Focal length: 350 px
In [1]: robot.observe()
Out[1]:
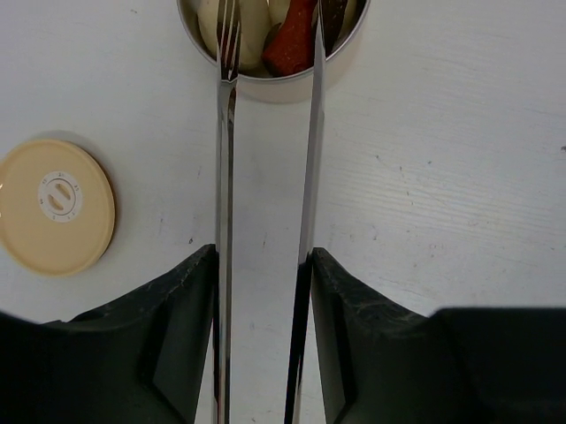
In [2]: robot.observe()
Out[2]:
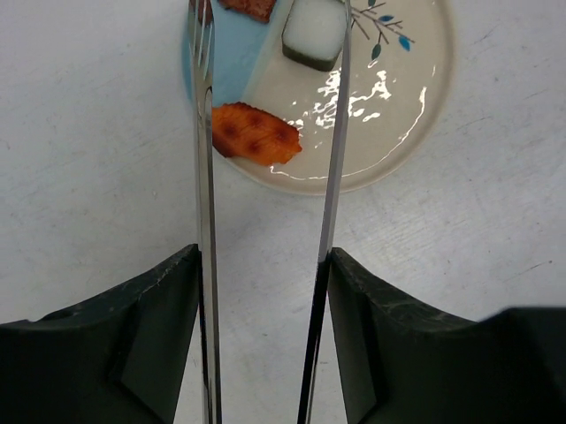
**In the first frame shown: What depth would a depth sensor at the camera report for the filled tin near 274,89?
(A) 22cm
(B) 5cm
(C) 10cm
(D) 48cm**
(A) 22cm

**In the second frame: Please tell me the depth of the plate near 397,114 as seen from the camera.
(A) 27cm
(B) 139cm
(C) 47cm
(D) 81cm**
(A) 27cm

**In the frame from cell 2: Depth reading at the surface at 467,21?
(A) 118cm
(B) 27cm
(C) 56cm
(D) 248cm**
(B) 27cm

